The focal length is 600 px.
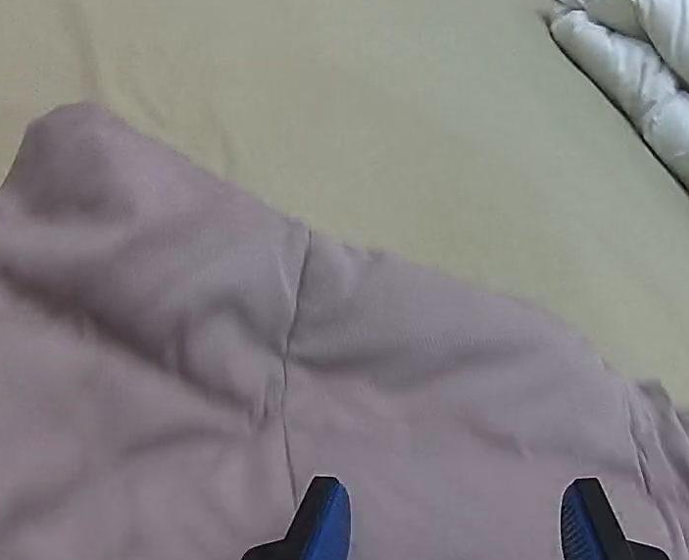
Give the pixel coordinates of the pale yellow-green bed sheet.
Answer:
(199,35)

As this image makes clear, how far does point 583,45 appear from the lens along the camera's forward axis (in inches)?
32.92

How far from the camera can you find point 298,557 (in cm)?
8.9

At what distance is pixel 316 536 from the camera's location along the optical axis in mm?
96

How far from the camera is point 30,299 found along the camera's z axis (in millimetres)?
137

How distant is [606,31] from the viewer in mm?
843

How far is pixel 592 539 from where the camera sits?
8.9cm

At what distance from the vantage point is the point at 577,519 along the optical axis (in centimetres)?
9.8
